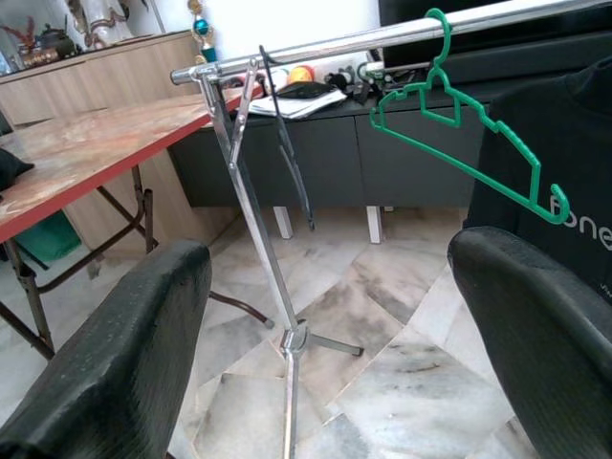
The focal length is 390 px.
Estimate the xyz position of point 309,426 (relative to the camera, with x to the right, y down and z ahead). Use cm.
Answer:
(-0.3, 47.6, 94.6)

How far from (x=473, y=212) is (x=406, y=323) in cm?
63.9

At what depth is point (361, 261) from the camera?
4.818 ft

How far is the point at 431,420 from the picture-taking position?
90.6 cm

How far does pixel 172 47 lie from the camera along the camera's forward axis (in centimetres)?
151.5

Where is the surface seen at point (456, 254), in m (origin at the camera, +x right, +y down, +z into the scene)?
(0.036, 0.006, 0.097)

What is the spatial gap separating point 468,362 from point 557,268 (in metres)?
1.069

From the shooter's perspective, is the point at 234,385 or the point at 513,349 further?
the point at 234,385

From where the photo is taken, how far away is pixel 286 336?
800mm

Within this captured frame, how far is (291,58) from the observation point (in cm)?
51.6

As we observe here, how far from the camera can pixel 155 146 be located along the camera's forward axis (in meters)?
0.751

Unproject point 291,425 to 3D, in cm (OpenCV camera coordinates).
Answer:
(-4.0, 39.9, 79.7)

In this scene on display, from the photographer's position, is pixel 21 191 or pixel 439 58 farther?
pixel 21 191

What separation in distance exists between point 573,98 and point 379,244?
45.21 inches

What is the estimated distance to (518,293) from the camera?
0.075 m

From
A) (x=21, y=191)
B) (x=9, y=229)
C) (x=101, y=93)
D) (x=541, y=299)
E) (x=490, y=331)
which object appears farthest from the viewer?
(x=101, y=93)

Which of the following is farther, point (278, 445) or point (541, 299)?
point (278, 445)

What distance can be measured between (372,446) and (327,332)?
370mm

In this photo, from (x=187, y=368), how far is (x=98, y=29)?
1.886 m

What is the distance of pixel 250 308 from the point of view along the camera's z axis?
1258mm

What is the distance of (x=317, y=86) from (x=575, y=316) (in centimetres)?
134.5

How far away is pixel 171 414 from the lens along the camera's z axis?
76 mm

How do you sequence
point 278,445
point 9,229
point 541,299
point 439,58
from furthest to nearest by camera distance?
1. point 278,445
2. point 9,229
3. point 439,58
4. point 541,299
